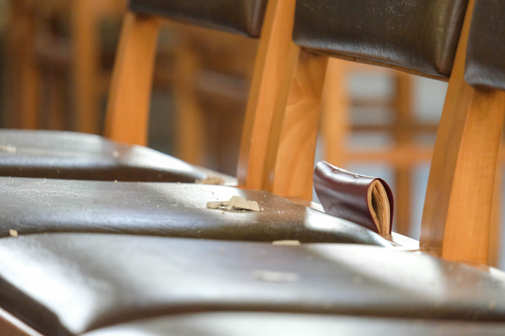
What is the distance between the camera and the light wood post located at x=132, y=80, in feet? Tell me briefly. Along the camera's viewing axis, the light wood post located at x=132, y=80 is 4.0ft out.
